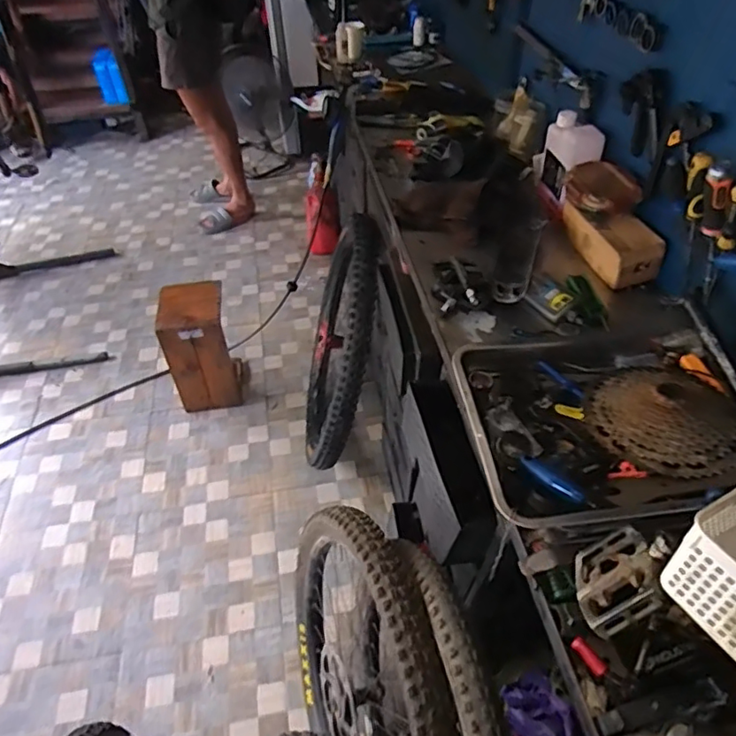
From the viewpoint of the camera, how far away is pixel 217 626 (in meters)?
1.441

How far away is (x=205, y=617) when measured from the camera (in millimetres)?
1459

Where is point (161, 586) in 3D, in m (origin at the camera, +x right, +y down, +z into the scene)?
(-0.558, 0.589, 1.519)

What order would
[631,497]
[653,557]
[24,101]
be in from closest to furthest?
[653,557], [631,497], [24,101]

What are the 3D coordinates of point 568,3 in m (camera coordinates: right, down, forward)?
(0.400, -0.728, 1.121)

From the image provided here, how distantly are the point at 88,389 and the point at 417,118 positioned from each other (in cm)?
144.6

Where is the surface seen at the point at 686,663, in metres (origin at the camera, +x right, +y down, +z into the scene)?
(0.330, 0.307, 0.583)

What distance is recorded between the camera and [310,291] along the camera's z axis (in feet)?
7.776

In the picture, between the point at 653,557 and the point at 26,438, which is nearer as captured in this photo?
the point at 653,557

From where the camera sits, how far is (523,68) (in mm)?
1369

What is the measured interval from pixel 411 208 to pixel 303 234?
62.04 inches

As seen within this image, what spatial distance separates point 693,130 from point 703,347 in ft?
1.092

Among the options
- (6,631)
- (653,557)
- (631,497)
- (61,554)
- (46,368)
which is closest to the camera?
(653,557)

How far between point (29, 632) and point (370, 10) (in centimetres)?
222.3

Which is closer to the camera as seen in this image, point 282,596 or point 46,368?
point 282,596

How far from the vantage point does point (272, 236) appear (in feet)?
8.568

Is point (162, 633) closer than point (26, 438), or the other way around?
point (162, 633)

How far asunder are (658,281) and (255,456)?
126.9 cm

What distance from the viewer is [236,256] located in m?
2.469

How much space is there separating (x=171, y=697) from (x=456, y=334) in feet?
3.619

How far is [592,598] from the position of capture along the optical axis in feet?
1.910

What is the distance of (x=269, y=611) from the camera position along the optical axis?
1461 mm

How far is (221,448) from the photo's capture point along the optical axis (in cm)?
181.4
